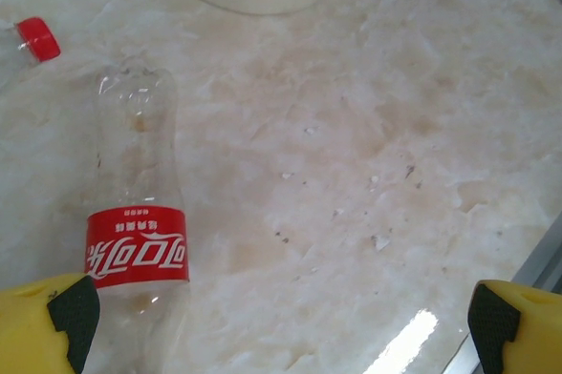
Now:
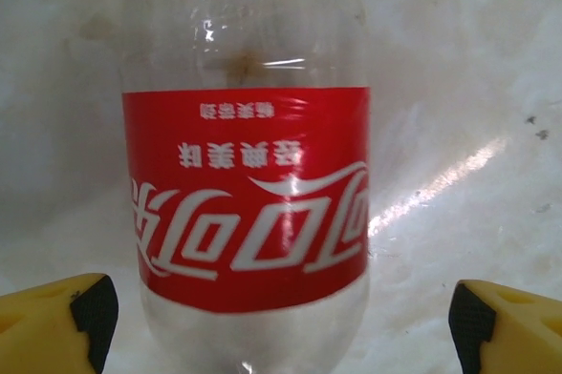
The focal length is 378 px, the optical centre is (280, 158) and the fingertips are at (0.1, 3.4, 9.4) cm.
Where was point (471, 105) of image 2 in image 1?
[246, 229]
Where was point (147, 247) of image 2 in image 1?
[96, 270]
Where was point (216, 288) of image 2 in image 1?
[126, 274]
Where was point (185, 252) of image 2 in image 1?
[115, 262]
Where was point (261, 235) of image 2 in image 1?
[143, 252]
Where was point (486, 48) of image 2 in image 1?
[248, 203]
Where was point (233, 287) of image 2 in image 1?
[133, 273]
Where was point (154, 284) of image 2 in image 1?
[98, 284]
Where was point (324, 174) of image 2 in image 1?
[165, 233]
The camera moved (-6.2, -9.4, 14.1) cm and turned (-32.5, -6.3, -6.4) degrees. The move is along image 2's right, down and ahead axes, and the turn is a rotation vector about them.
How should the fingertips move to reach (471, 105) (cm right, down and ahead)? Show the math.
Match in image 1: (246, 229)
Lens distortion: small
With the camera's turn undone = (246, 229) rotated by (32.5, 6.3, 6.4) degrees = (293, 5)
Shift in x = 293 - 471 = -178 px
Pixels from centre = 293 - 280 = 13 px
Depth = (focal length × move right - pixels from centre × move ahead) / shift = (378 × (-6.2) - 13 × 14.1) / (-178) = (-2343.6 - 183.3) / (-178) = -2526.9 / (-178) = 14.2 cm
Right of the camera = (x - centre x) × depth / focal length = (471 - 280) × 14.2 / 378 = 7.2 cm
Down from the camera = (y - centre y) × depth / focal length = (105 - 158) × 14.2 / 378 = -2.0 cm
Offset = (right, down, depth) - fingertips = (7.2, -2.0, 14.2) - (0.1, 3.4, 9.4) = (7.1, -5.4, 4.8) cm
Between the fingers? no
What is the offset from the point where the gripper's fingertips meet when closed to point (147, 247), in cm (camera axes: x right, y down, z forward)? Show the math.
Match in image 1: (96, 270)
Lens distortion: small
With the camera's turn undone = (96, 270) rotated by (32.5, 6.3, 6.4) degrees = (145, 31)
Shift in y = 31 - 247 = -216 px
Pixels from centre = 31 - 158 = -127 px
Depth = (focal length × move down - pixels from centre × move ahead) / shift = (378 × (-9.4) - (-127) × 14.1) / (-216) = (-3553.2 - (-1790.7)) / (-216) = -1762.5 / (-216) = 8.2 cm
Right of the camera = (x - centre x) × depth / focal length = (147 - 280) × 8.2 / 378 = -2.9 cm
Down from the camera = (y - centre y) × depth / focal length = (247 - 158) × 8.2 / 378 = 1.9 cm
Offset = (right, down, depth) - fingertips = (-2.9, 1.9, 8.2) - (0.1, 3.4, 9.4) = (-3.0, -1.5, -1.2) cm
Between the fingers? no
